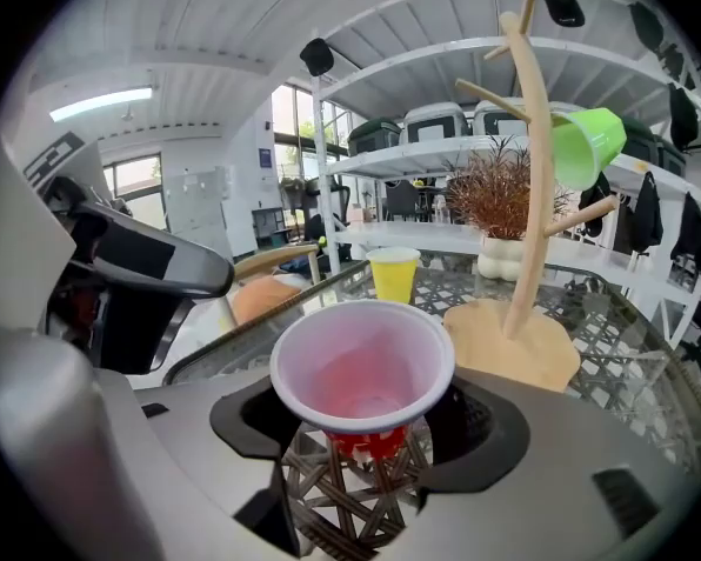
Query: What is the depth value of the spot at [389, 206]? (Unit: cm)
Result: 204.9 cm
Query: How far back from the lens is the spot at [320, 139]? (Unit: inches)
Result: 30.5 in
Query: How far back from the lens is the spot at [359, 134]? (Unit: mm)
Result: 801 mm
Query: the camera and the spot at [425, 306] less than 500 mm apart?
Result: yes
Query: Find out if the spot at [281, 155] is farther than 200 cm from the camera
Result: yes
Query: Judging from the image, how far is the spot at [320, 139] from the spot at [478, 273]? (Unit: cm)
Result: 94.9 cm
